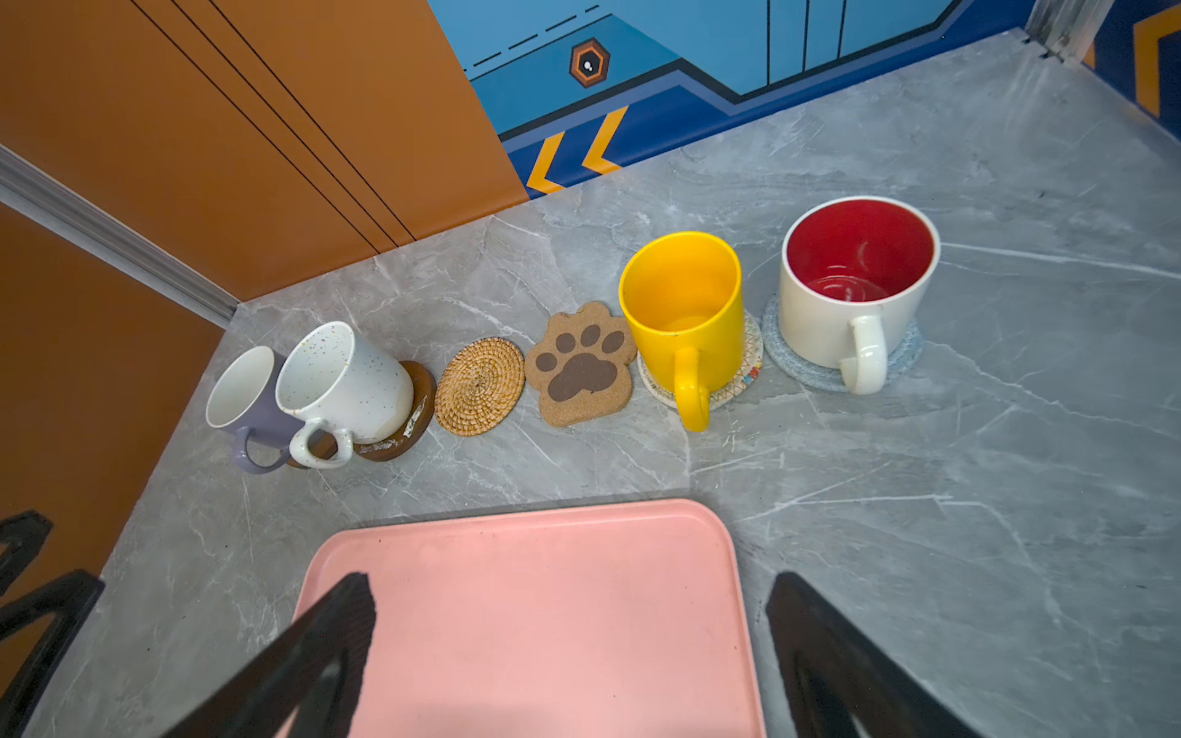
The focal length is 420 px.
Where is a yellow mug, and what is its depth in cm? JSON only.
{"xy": [683, 278], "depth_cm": 32.2}
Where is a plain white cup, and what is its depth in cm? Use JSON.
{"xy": [342, 385], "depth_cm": 36.1}
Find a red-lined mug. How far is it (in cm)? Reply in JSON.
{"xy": [858, 254], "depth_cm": 30.3}
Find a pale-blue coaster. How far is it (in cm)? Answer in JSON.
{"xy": [814, 375], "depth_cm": 31.3}
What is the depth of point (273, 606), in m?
0.399
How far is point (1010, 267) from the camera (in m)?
0.306
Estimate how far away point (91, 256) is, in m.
0.614
